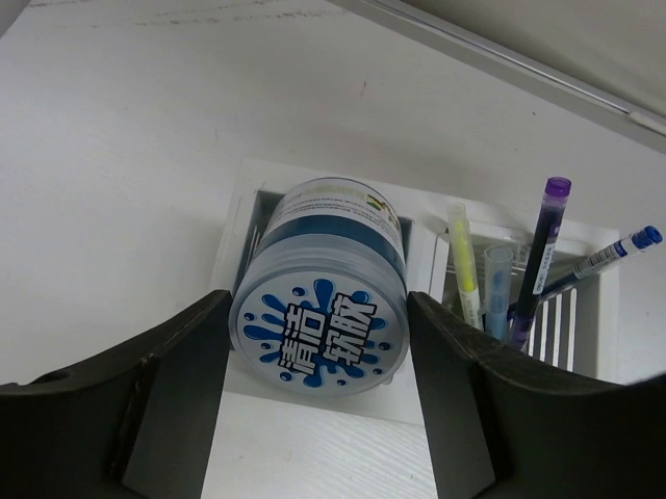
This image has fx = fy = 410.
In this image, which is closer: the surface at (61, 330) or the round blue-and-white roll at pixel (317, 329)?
the round blue-and-white roll at pixel (317, 329)
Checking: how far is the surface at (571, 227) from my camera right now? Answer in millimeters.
about 197 millimeters
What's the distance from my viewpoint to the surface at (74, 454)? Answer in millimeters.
about 60 millimeters
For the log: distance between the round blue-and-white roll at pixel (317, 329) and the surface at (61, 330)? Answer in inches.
about 10.0 inches
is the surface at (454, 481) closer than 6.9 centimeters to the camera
no
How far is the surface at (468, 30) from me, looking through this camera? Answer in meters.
about 0.395 meters
